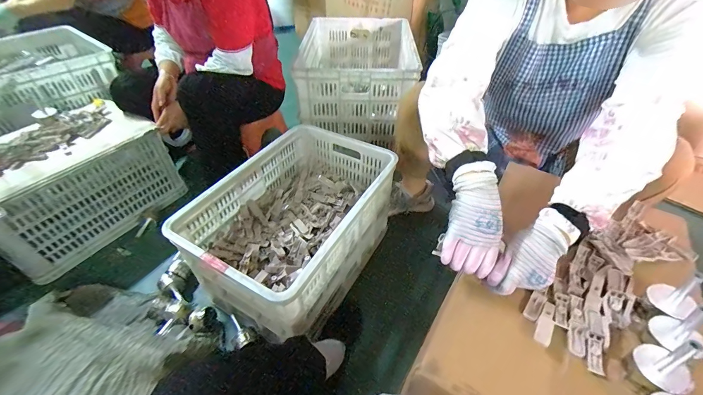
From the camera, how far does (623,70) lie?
22.21 inches

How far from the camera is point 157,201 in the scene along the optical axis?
120.3cm

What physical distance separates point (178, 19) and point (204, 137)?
1.558 ft

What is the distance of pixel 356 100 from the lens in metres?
1.195

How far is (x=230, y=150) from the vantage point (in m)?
1.519

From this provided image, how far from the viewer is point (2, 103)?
1.332m

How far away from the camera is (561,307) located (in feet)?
1.685

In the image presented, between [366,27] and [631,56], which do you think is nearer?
[631,56]

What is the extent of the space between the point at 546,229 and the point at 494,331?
18.7 cm

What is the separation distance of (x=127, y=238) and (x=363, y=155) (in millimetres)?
910

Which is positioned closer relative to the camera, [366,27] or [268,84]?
[268,84]

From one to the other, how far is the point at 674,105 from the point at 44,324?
135.9 centimetres

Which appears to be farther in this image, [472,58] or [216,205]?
[216,205]

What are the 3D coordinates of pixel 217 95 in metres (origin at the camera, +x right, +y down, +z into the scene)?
(-0.513, -0.392, 1.180)

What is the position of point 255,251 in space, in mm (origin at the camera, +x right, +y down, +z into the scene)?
(-249, 139, 800)

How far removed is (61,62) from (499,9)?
1.692 metres

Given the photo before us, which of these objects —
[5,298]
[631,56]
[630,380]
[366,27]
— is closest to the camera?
[630,380]

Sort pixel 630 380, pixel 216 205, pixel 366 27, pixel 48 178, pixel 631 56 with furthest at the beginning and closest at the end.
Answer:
pixel 366 27 → pixel 48 178 → pixel 216 205 → pixel 631 56 → pixel 630 380

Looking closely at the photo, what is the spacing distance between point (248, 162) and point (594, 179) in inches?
31.24

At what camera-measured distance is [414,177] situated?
1.090 m

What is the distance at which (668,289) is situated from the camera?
48.2 cm

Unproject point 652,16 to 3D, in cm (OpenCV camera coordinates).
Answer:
(50.9, -30.6, 52.2)

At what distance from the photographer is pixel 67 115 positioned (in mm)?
1193
